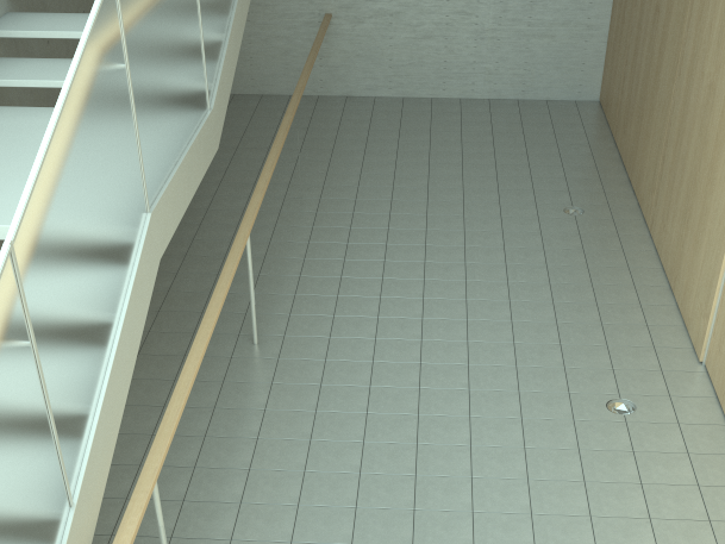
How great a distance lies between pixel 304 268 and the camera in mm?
8268

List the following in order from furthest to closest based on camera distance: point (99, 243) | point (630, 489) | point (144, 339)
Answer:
1. point (144, 339)
2. point (630, 489)
3. point (99, 243)

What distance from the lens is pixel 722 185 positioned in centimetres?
681

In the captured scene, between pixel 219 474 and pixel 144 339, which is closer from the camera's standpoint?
pixel 219 474

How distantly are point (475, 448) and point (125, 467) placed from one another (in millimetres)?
2071

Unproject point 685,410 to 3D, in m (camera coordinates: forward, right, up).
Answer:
(6.37, 2.04, -0.86)

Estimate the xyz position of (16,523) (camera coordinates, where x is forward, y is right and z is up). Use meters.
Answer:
(3.17, -1.12, -0.79)

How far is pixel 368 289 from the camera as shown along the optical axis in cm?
792

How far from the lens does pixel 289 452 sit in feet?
19.5

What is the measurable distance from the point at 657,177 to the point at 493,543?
4.51 m

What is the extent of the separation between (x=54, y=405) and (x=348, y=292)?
175 inches

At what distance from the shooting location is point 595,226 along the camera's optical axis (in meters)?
9.01

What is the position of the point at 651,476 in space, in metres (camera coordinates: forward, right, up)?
(5.72, 1.67, -1.16)

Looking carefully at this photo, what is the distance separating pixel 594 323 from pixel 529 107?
5.05 m

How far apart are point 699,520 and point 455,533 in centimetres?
135

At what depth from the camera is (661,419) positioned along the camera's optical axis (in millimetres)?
6272

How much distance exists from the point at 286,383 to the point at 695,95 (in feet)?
11.9

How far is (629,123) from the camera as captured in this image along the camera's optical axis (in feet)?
33.7

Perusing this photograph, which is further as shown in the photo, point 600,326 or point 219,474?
point 600,326

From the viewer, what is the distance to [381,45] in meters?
12.2

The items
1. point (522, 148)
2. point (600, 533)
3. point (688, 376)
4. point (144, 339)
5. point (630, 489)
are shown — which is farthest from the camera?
point (522, 148)

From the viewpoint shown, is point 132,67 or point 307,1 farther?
point 307,1

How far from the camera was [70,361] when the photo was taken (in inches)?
148
